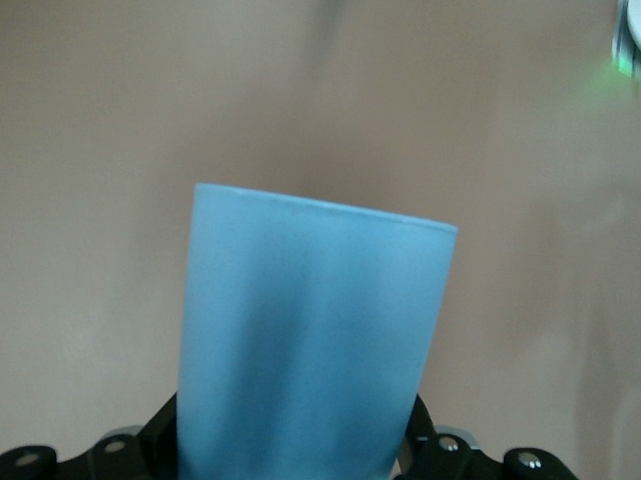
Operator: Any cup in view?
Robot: Yes
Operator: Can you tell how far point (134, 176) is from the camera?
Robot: About 421 mm
